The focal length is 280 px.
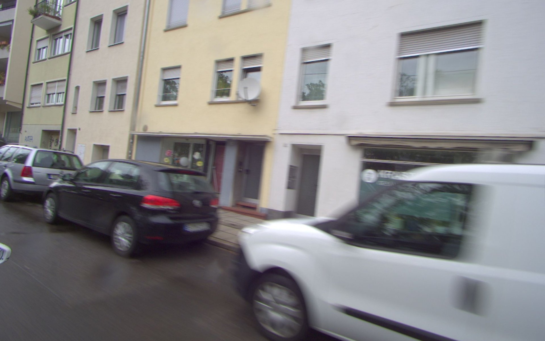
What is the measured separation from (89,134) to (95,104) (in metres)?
1.58

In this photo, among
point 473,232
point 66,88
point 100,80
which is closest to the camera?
point 473,232

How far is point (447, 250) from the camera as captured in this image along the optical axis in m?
3.26

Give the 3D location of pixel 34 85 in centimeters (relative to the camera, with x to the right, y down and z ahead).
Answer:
(-1575, -583, 1845)

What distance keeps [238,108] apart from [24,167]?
5.95 m

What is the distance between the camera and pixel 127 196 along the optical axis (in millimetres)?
4372

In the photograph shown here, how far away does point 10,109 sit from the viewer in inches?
934

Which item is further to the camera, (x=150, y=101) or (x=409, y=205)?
(x=150, y=101)

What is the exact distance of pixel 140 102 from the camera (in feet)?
39.8

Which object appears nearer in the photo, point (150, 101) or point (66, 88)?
point (150, 101)

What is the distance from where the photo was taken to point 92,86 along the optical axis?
558 inches

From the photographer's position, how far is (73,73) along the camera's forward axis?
15342 millimetres

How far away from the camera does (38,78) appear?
18.0 metres

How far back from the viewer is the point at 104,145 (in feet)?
45.7

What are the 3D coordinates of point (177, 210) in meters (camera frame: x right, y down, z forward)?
(-1.52, 0.49, 4.43)

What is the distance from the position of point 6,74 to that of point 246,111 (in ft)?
93.6

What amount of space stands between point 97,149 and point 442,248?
15224mm

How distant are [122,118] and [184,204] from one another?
10224mm

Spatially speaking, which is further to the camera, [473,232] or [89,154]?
[89,154]

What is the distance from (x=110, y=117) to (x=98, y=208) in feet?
33.4

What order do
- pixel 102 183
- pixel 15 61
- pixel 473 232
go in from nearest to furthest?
pixel 473 232, pixel 102 183, pixel 15 61

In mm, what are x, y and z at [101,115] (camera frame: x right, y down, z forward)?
(-8328, -2925, 13544)

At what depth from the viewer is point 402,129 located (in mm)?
6899
